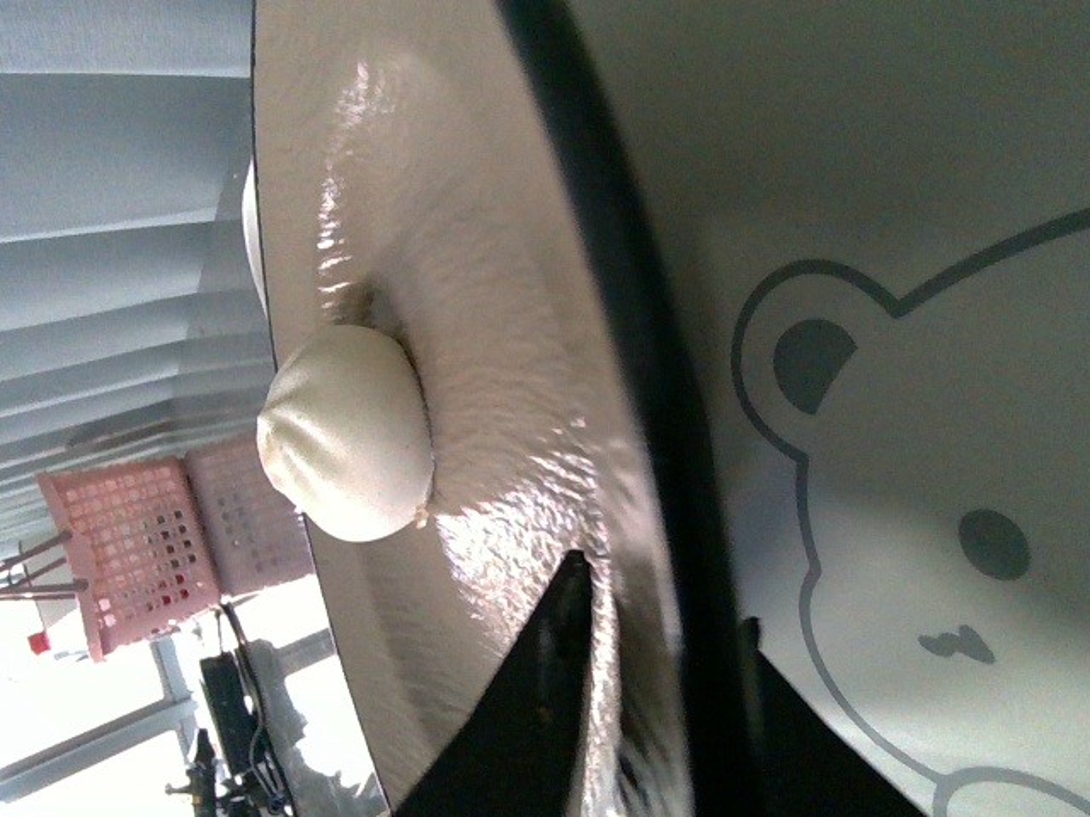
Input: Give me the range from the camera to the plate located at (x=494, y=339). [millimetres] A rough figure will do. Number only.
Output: 127
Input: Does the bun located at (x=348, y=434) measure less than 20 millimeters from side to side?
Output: No.
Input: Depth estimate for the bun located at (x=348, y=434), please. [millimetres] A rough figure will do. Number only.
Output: 151
